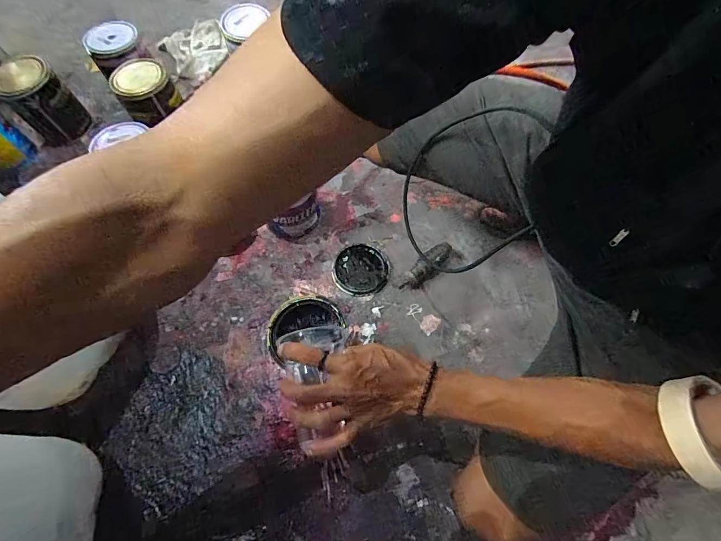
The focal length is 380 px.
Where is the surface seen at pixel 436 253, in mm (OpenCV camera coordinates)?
(134, -29, 667)

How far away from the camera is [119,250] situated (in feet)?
0.594

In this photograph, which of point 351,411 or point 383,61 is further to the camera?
point 351,411

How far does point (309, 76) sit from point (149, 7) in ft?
4.104

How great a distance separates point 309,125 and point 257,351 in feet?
1.735

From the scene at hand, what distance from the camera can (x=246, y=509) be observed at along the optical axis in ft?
1.747

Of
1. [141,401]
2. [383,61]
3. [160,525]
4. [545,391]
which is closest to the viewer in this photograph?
[383,61]

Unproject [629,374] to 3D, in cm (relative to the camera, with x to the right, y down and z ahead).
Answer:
(26.7, 10.3, 37.3)

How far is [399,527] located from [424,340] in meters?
0.269

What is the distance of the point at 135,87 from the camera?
697mm

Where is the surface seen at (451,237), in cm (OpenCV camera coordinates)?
(17.5, -6.3, 71.8)

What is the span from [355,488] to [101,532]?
1.154 feet

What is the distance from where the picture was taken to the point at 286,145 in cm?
16.3

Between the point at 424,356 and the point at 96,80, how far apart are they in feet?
3.484

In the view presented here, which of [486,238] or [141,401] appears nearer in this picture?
[141,401]

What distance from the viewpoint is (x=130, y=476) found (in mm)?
553

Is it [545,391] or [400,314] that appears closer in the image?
[545,391]

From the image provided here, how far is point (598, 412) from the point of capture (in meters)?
0.349

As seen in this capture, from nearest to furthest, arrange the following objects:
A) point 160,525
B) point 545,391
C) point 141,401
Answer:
point 545,391 < point 160,525 < point 141,401

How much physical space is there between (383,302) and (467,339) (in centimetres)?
15.6

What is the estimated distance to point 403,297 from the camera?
668 millimetres

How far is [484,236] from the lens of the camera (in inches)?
27.97

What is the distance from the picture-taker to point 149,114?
739 mm
